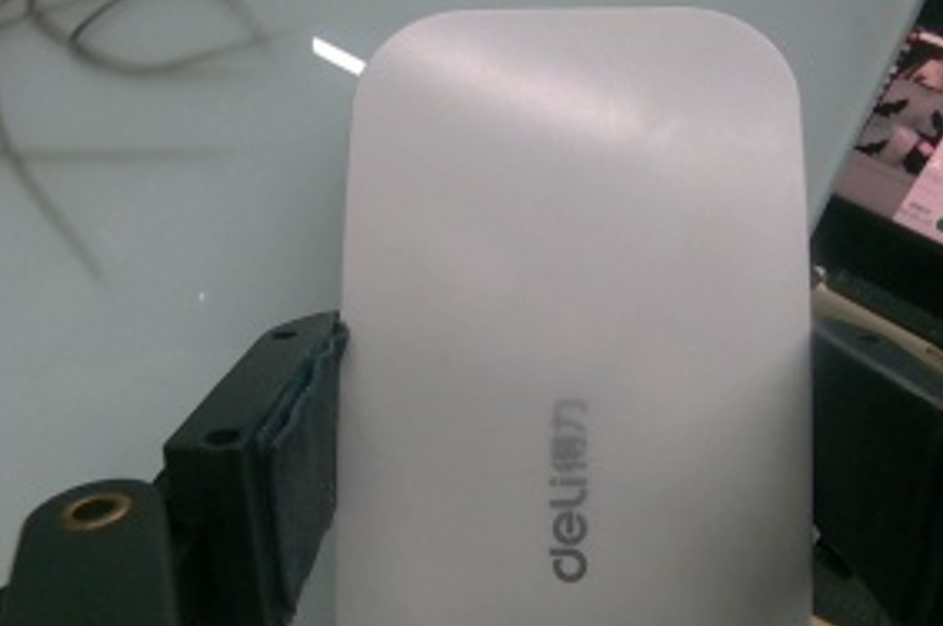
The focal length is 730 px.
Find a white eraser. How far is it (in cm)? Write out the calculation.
Location: (571, 527)
Edge pixels: (344, 377), (808, 377)
Size in pixels = 808 − 344 = 464 px
True size ≈ 6.2 cm
Distance = focal length × true size ÷ size in pixels = 730 × 6.2 ÷ 464 = 9.8 cm
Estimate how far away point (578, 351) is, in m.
0.097
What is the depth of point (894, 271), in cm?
150.3
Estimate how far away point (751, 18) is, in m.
0.125
